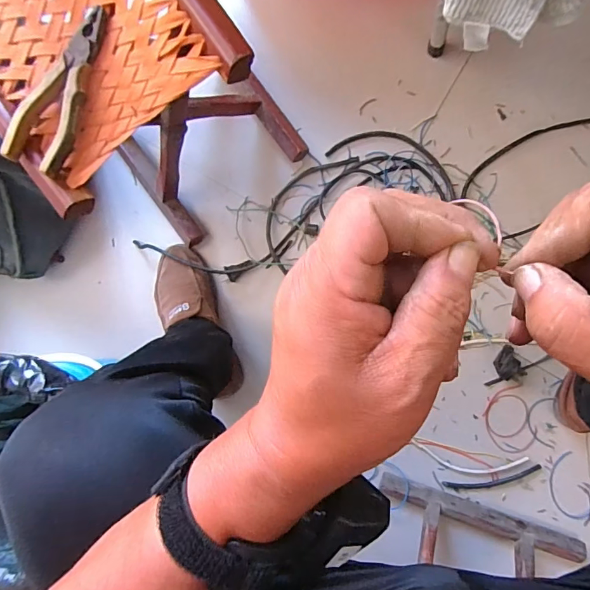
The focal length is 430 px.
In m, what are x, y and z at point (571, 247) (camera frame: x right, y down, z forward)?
(0.108, -0.018, 0.161)

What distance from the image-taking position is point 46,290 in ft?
2.580

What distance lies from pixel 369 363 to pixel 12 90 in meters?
0.506

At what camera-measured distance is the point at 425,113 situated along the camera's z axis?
0.662m

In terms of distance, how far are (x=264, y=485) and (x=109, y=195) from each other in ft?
2.335

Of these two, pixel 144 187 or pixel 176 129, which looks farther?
pixel 144 187

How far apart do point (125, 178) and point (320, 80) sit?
14.18 inches

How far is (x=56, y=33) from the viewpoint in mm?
476

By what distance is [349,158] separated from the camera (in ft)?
2.278

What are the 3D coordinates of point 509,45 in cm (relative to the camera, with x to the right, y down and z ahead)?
(31.3, -35.8, 63.3)

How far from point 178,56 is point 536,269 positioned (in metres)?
0.414

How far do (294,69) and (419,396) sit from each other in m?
0.699

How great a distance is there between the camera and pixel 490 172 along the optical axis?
64.7 cm

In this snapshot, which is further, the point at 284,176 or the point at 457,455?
the point at 284,176

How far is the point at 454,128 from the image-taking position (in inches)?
25.86

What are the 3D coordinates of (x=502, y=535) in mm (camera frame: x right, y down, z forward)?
(329, 381, 628)

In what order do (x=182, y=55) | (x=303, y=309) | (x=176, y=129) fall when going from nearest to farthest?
(x=303, y=309) → (x=182, y=55) → (x=176, y=129)

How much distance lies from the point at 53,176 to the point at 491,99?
1.938 feet

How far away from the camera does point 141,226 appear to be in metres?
0.785

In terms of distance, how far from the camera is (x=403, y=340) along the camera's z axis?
6.16 inches

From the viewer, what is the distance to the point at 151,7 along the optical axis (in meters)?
0.452

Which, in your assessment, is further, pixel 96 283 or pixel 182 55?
pixel 96 283

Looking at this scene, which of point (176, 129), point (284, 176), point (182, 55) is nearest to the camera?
point (182, 55)
